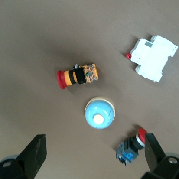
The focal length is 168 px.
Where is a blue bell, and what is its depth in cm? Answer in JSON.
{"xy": [100, 112], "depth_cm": 32.3}
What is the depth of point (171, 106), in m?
0.352
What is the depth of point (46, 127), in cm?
37.5
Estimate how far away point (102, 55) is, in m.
0.338
